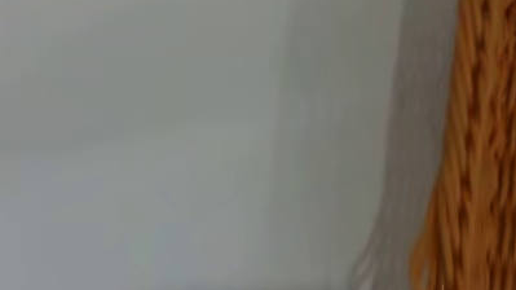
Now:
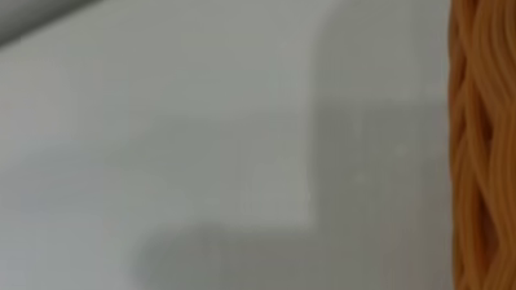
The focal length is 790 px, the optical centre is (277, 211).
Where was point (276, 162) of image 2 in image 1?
out of view
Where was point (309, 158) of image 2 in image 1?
out of view
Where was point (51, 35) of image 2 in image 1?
out of view
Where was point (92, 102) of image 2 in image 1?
out of view
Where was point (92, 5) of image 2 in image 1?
out of view
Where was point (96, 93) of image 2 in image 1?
out of view
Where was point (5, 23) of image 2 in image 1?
out of view
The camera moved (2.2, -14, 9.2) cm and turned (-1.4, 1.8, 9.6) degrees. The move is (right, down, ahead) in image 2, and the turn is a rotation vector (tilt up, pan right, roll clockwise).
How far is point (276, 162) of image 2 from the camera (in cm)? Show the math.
Same point in image 1: out of view, so can't triangulate
Depth: about 32.1 cm
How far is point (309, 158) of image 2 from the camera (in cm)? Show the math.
Same point in image 1: out of view, so can't triangulate
Depth: about 32.2 cm
